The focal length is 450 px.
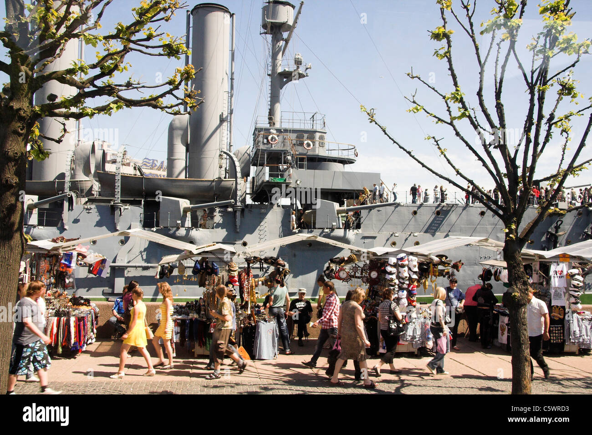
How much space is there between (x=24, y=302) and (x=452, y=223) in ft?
55.3

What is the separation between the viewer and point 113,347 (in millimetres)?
9078

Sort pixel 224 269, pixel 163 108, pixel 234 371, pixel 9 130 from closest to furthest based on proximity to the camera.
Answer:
1. pixel 9 130
2. pixel 163 108
3. pixel 234 371
4. pixel 224 269

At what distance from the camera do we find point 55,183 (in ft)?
66.1

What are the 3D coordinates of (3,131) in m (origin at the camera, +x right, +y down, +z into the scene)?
(-3.18, -0.93, 4.93)

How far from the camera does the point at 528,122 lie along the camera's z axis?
541 centimetres

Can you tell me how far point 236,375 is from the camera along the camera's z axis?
7273 mm

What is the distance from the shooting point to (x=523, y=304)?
5254mm

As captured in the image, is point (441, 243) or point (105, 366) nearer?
point (105, 366)

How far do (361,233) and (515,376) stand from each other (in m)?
13.1

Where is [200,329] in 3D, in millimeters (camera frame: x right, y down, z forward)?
(-1794, 2088, 8492)

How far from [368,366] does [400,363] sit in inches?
29.3

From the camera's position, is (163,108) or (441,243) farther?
(441,243)

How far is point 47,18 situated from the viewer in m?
5.26

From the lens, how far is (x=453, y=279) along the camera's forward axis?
972 centimetres

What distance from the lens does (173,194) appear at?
63.5ft

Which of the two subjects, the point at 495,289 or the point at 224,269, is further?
the point at 495,289

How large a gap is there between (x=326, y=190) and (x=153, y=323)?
12.3 metres

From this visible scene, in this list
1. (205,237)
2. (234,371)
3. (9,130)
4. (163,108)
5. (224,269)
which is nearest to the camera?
(9,130)

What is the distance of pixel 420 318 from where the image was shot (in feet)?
28.1

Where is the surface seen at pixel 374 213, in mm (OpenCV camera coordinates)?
(3229, -151, 18766)

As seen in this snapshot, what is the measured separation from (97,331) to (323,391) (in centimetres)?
588

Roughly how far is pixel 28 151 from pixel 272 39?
849 inches
